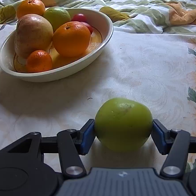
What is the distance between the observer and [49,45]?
0.762ft

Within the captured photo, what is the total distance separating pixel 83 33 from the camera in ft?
0.714

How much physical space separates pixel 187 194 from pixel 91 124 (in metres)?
0.093

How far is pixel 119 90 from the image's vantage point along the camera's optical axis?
20.4 cm

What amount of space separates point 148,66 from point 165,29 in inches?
19.93

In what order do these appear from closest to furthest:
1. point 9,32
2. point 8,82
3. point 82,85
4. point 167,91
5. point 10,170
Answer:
point 10,170
point 167,91
point 82,85
point 8,82
point 9,32

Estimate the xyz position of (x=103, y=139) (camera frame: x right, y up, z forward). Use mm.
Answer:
(4, -32, 124)

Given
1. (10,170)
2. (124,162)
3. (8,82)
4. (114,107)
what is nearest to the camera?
(10,170)

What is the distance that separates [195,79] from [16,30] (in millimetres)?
264

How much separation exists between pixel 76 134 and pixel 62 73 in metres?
0.114

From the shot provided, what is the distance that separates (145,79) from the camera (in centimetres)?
21.0

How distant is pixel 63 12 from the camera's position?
0.880 ft

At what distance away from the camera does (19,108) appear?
0.668ft

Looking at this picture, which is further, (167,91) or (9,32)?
(9,32)

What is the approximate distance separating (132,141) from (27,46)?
184mm

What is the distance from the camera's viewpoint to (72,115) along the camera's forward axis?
189 millimetres

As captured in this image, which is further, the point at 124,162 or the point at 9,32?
the point at 9,32

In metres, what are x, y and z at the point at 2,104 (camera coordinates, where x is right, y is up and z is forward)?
(-0.139, -0.013, 0.211)

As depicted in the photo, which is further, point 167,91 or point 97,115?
point 167,91

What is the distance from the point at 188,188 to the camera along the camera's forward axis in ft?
0.148

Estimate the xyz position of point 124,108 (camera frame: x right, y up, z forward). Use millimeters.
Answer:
(19, -7, 119)

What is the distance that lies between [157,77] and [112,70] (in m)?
0.062

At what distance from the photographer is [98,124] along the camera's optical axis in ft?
0.411
